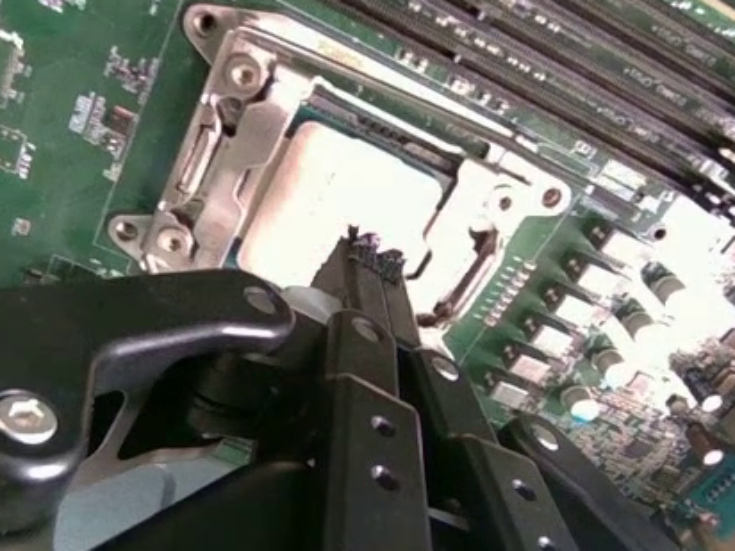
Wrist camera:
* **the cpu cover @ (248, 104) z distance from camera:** 0.164 m
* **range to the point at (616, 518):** 0.106 m
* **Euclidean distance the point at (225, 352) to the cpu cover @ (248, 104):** 0.079 m
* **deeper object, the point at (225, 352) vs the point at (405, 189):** the point at (405, 189)
